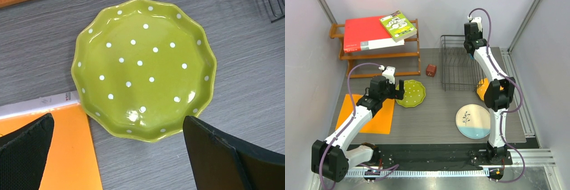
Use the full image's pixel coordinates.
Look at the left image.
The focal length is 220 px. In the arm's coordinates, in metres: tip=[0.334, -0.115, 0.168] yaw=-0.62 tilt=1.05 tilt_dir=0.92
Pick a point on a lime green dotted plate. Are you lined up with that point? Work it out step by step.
Lime green dotted plate: at (144, 70)
Where the gripper would land if lowered vertically: (116, 125)
Offset right in the image ≈ 0.039 m
Offset up in the image ≈ 0.077 m
Image right, in the arm's axes = (cos(yaw), sin(yaw)) = (cos(-0.62), sin(-0.62)) = (0.814, -0.581)
Image up, in the arm's axes = (-sin(yaw), cos(yaw)) = (0.581, 0.814)
Move = offset right × image right + offset up × image up = 0.039 × (0.814, -0.581) + 0.077 × (0.581, 0.814) = (0.076, 0.040) m
Goal = tip + move = (0.334, -0.115) + (0.076, 0.040) = (0.410, -0.075) m
Distance to move = √(0.076² + 0.040²) = 0.086 m
Lined up (within 0.02 m)? 0.086 ≥ 0.02, so no
